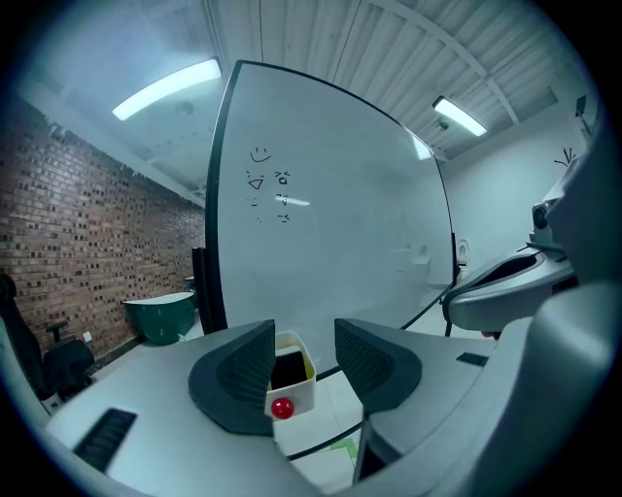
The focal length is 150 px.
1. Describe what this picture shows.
A fisheye view past a gripper's two dark-tipped fingers shows a big whiteboard with small doodled faces, a brick wall on the left, and a small bin and a red ball-like object below.
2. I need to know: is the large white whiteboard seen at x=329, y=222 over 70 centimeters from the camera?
no
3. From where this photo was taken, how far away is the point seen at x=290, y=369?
roughly 17.9 centimeters
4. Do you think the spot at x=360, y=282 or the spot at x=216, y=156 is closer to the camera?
the spot at x=216, y=156
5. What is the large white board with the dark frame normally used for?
It is used for writing and drawing on with markers that can be wiped off.
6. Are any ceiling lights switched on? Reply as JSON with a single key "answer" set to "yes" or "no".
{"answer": "yes"}
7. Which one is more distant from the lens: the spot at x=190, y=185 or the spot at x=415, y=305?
the spot at x=190, y=185
